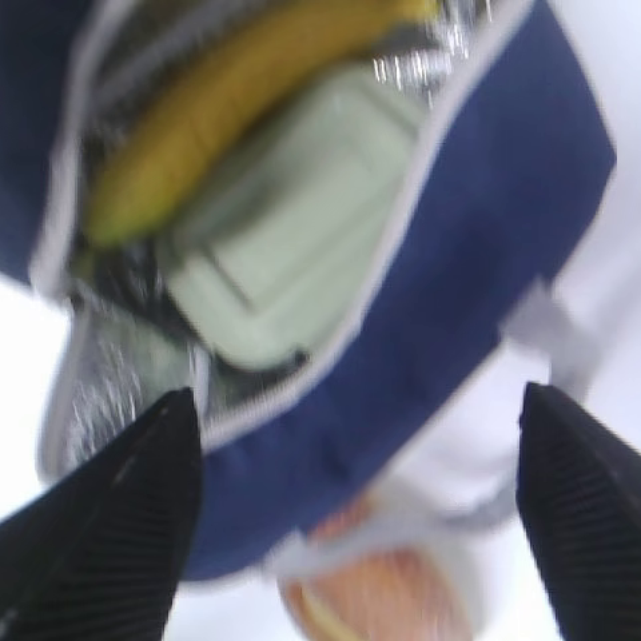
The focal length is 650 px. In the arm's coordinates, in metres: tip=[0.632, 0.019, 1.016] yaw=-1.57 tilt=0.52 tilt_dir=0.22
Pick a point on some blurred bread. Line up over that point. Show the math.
Blurred bread: at (387, 593)
Going straight down, the gripper lands at: (391, 392)
Gap right in the image ≈ -0.005 m
Gap up in the image ≈ -0.089 m
Image right, in the arm's axes = (cos(yaw), sin(yaw)) = (cos(-1.57), sin(-1.57)) = (0.001, -1.000)
Image up, in the arm's axes = (-sin(yaw), cos(yaw)) = (1.000, 0.001)
Move = gap right * image right + gap up * image up = -0.005 * (0.001, -1.000) + (-0.089) * (1.000, 0.001) = (-0.089, 0.005) m
Goal = tip + move = (0.632, 0.019) + (-0.089, 0.005) = (0.543, 0.024) m
Length of the move = sqrt((-0.089)^2 + 0.005^2) = 0.089 m
Lined up to begin with (within 0.02 m)? 0.089 >= 0.02, so no
